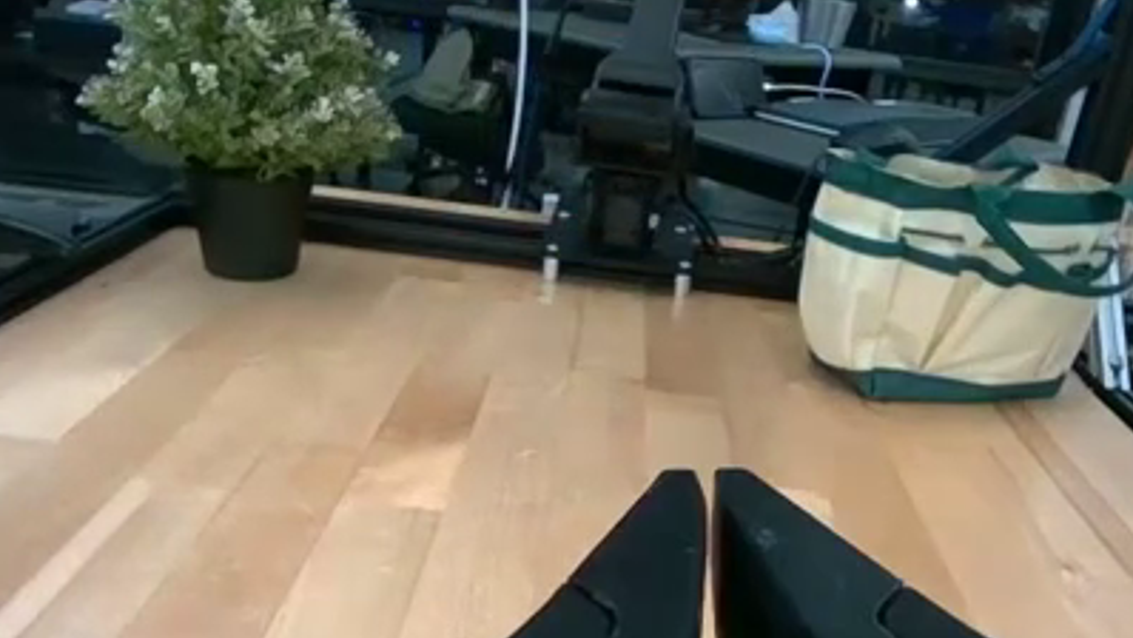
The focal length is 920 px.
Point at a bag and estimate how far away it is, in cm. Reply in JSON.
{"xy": [963, 254], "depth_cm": 56.4}
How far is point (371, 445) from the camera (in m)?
0.481
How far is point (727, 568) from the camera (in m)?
0.089
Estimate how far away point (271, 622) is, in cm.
35.1
